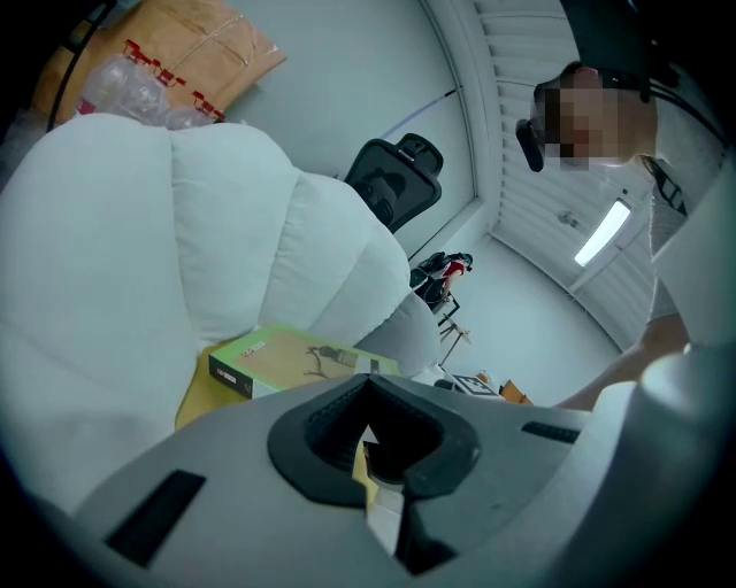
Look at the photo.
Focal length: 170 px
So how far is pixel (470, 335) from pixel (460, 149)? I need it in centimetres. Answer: My estimate is 284.7 cm.
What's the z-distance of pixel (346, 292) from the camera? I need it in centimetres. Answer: I'd estimate 39.5 cm.
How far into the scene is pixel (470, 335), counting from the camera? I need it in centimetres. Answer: 271.3 cm, roughly.
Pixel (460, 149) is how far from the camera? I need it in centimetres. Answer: Around 167.3 cm.
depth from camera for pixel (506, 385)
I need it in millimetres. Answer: That's 2125 mm.
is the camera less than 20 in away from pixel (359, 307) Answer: yes
